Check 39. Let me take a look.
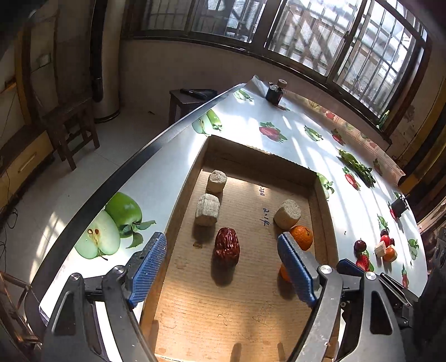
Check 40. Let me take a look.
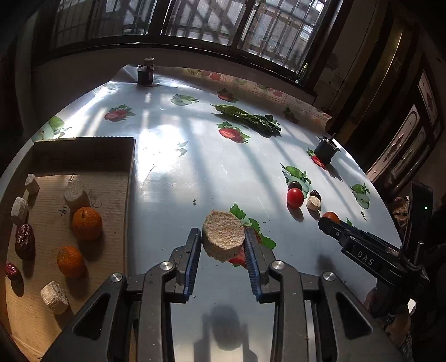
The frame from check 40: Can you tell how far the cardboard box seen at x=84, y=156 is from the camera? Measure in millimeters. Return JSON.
{"answer_mm": 190}

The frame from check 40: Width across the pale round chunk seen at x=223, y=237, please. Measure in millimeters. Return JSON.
{"answer_mm": 27}

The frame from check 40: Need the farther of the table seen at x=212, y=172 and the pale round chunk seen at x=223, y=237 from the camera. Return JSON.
{"answer": "table"}

